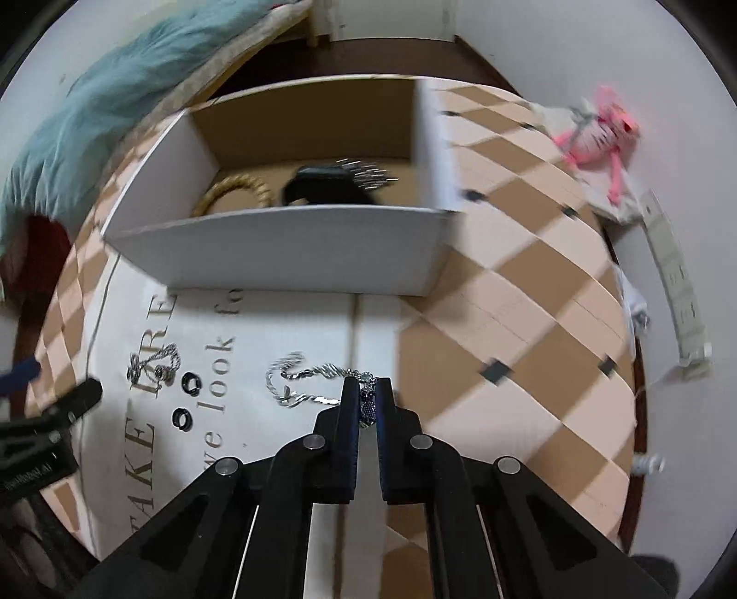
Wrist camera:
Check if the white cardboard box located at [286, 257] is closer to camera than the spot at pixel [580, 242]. yep
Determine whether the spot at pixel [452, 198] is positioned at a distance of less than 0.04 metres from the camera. nope
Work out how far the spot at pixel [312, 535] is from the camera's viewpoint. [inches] 4.4 inches
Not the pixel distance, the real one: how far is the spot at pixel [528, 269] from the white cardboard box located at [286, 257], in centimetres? 14.0 centimetres
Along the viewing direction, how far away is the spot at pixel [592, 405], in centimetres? 12.2 centimetres
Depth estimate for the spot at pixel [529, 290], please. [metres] 0.150 metres
